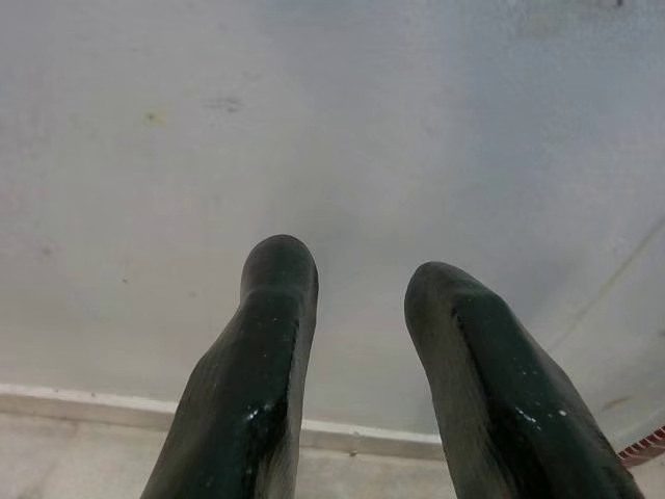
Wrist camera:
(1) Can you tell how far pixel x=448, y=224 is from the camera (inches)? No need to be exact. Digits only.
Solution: 18
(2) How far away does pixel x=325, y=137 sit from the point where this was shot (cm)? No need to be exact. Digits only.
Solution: 39
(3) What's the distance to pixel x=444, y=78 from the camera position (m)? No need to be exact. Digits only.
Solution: 0.35
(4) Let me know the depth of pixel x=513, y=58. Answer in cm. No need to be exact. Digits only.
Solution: 34
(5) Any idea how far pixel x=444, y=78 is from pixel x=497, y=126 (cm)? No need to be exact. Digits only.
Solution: 7
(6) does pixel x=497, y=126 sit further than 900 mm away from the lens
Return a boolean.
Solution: False
